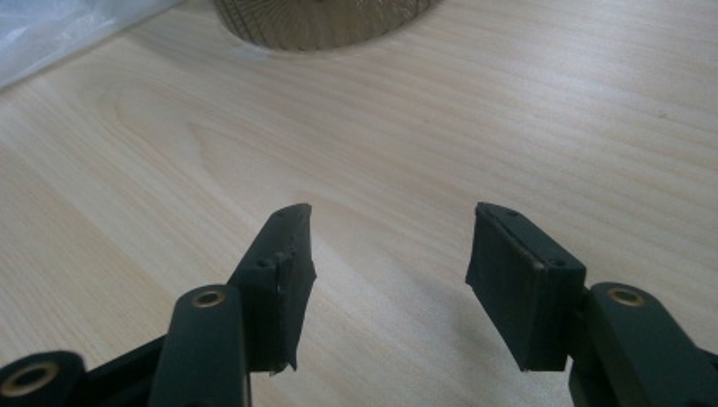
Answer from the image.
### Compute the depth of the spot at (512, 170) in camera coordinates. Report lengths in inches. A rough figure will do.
6 in

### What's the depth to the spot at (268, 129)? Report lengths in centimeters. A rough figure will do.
19 cm

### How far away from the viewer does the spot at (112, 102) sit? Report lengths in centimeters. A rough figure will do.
23 cm

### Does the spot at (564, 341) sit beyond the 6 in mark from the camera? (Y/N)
N

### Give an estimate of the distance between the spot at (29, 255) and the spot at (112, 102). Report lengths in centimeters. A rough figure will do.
10 cm

